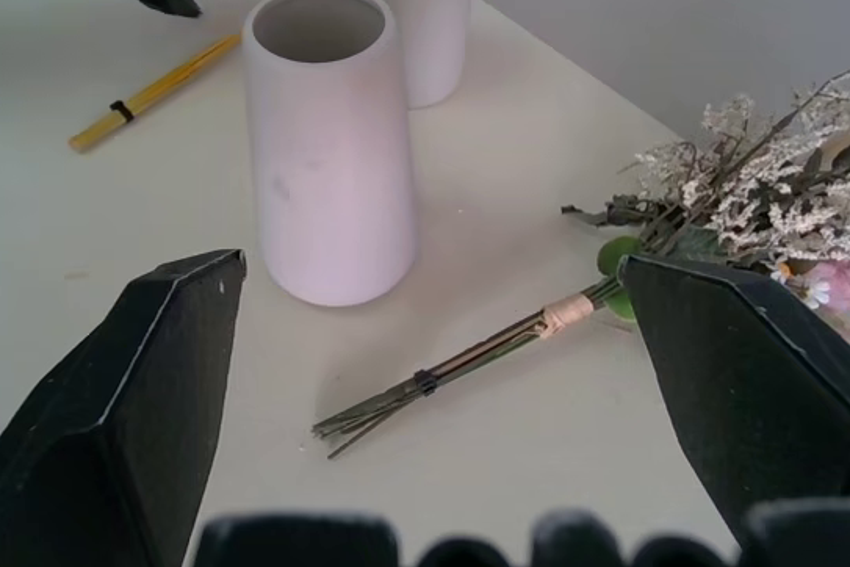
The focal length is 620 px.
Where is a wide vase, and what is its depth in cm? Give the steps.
Pixel: (331, 148)
Opposite edges: (252, 152), (408, 138)
Size in the image = sqrt((408 - 252)^2 + (152 - 138)^2) = 157 px
Real size ≈ 6.4 cm
Depth = focal length * real size / size in the image = 620 * 6.4 / 157 = 25.3 cm
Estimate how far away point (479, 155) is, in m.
0.378
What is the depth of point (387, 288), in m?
0.307
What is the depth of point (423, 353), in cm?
29.3
